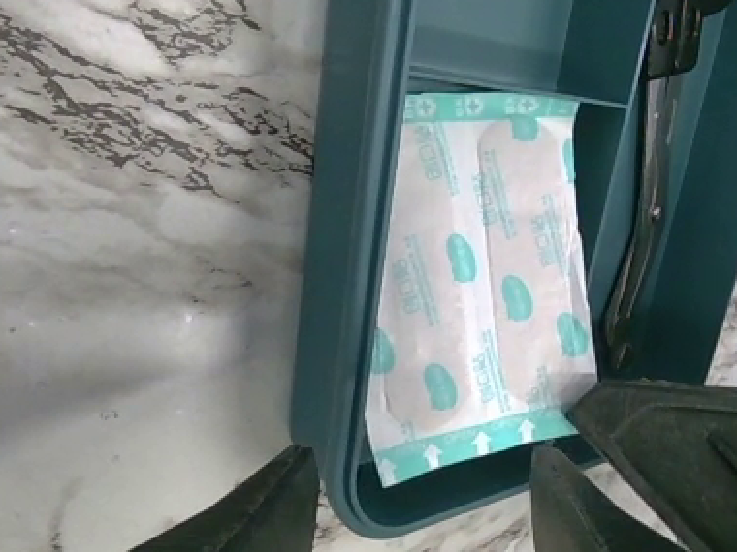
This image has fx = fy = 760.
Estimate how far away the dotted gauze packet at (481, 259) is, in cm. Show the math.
Real size ≈ 8.8 cm
Edges: (481, 93), (481, 454)
Size in the image = 454 − 93 = 361 px
Distance from the camera = focal length × real size / size in the image = 760 × 8.8 / 361 = 18.5 cm
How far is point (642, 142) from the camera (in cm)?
23.5
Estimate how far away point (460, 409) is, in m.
0.19
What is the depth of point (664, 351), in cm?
27.7
